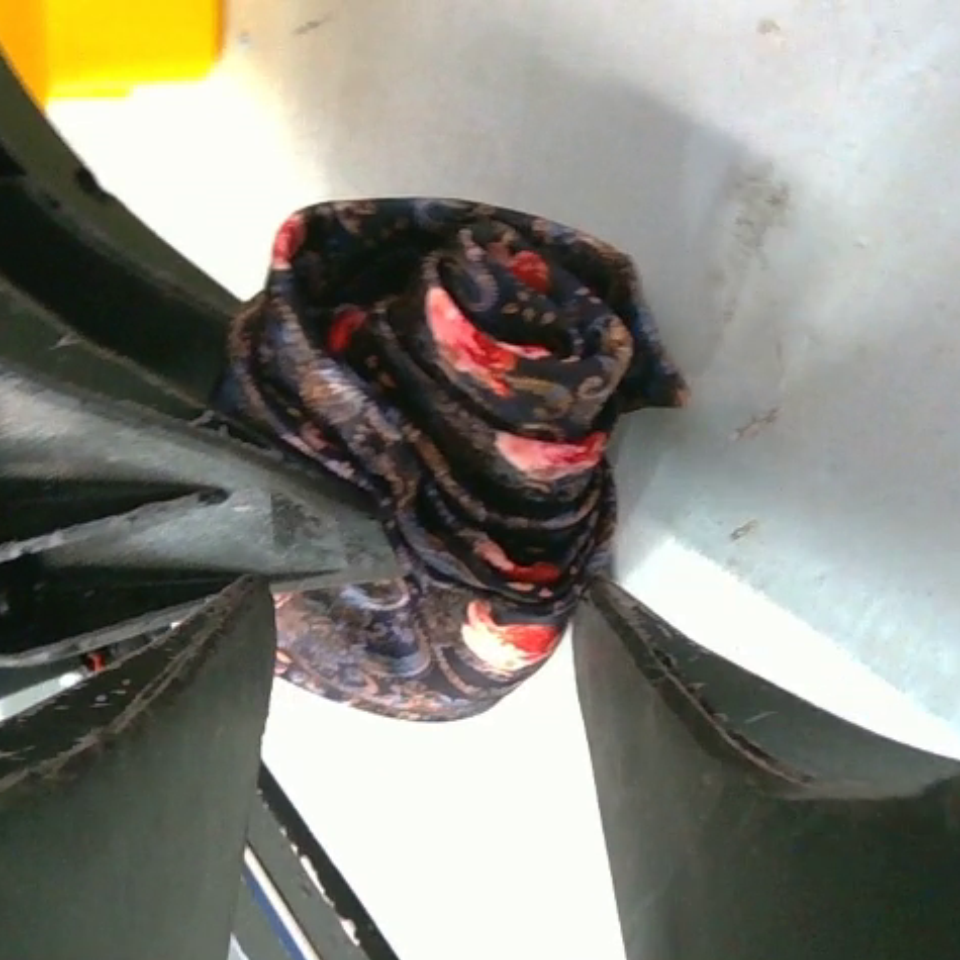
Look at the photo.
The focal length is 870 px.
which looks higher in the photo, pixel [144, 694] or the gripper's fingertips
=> The gripper's fingertips
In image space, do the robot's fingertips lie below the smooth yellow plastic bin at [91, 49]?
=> Yes
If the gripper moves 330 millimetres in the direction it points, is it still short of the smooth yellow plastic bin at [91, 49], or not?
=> No
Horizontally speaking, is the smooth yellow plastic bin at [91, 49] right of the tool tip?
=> No
